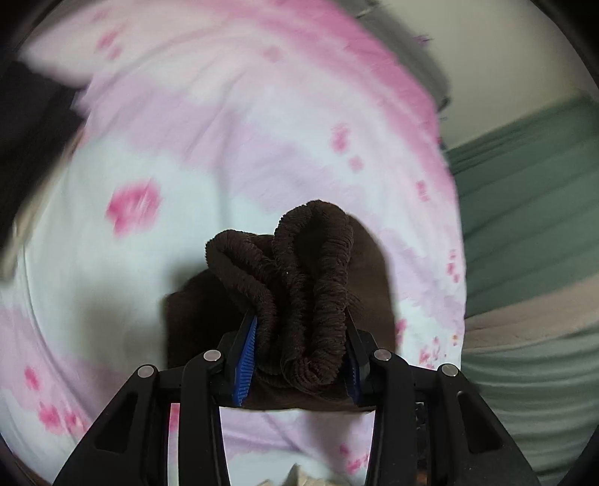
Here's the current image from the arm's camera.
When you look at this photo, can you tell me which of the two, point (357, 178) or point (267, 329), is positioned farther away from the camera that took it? point (357, 178)
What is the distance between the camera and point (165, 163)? 243 mm
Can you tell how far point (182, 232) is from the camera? 245 mm
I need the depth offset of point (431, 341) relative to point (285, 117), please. 186 mm
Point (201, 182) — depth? 269 mm
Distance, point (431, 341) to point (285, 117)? 664 mm
